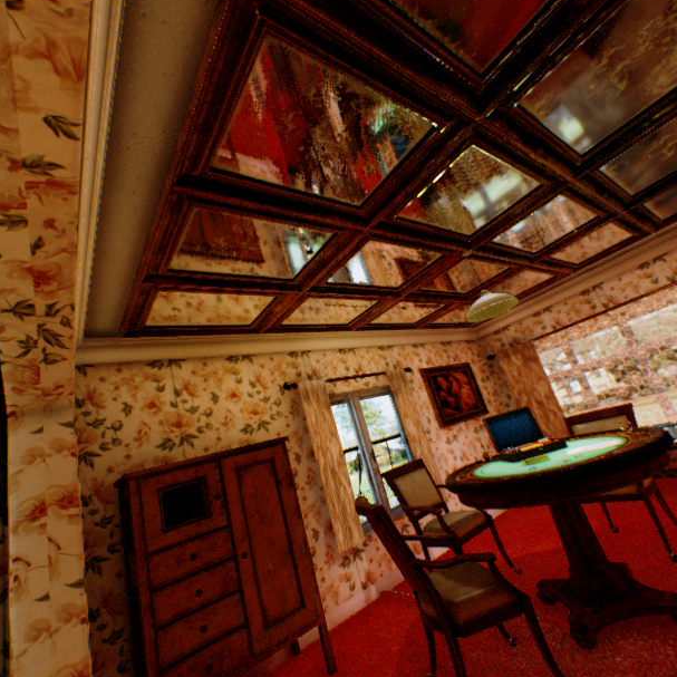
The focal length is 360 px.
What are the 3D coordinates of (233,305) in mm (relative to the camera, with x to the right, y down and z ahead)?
(-1000, -321, 3402)

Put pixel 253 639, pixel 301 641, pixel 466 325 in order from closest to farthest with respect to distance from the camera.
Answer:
pixel 253 639 < pixel 301 641 < pixel 466 325

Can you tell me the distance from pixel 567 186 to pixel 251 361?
3.54m

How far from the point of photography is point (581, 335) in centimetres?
607

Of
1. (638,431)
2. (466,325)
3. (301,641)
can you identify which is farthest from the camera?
(466,325)

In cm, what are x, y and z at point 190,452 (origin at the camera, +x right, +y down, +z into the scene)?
(-144, 110, 344)

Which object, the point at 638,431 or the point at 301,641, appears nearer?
the point at 638,431

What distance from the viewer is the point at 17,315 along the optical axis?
163cm

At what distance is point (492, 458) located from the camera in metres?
3.55

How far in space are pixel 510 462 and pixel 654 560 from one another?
1536mm

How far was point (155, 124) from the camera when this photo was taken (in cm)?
159

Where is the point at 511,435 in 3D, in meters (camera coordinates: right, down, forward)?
(1.66, 0.93, 3.42)

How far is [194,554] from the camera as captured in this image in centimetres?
253

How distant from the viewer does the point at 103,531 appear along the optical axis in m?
2.85

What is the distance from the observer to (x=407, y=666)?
2.65m

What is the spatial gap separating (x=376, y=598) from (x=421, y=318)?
3.68 metres

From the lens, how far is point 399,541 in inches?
81.6

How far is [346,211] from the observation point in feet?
8.15

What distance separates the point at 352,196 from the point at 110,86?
4.66ft

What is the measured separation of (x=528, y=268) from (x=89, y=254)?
4727mm

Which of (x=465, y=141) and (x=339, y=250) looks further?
(x=339, y=250)

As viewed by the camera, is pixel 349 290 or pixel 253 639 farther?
pixel 349 290

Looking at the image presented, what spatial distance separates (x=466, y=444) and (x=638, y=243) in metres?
3.86
